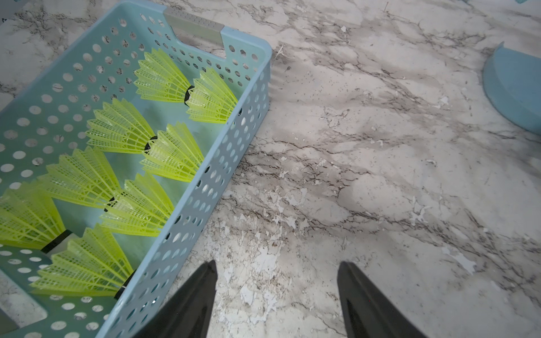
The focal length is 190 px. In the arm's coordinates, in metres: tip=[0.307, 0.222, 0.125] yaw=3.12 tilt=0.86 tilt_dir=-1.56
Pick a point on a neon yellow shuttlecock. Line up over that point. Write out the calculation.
Neon yellow shuttlecock: pixel (162, 83)
Spot straight below the gripper: (276, 263)
Error right in the picture ≈ -0.140 m
Error up in the picture ≈ 0.188 m
Picture right, in the arm's axes = (cos(yaw), sin(yaw)) = (cos(3.12), sin(3.12)) = (-1.000, 0.022)
Picture up, in the arm's axes = (-sin(yaw), cos(yaw)) = (-0.022, -1.000)
Move = error right * picture right + error up * picture up = -0.140 * (-1.000, 0.022) + 0.188 * (-0.022, -1.000) = (0.136, -0.191) m
Goal = tip + move = (0.307, 0.222) + (0.136, -0.191) = (0.443, 0.031) m
Distance to move = sqrt(0.136^2 + (-0.191)^2) = 0.234 m
Lined up already (within 0.02 m)? 0.234 >= 0.02, so no
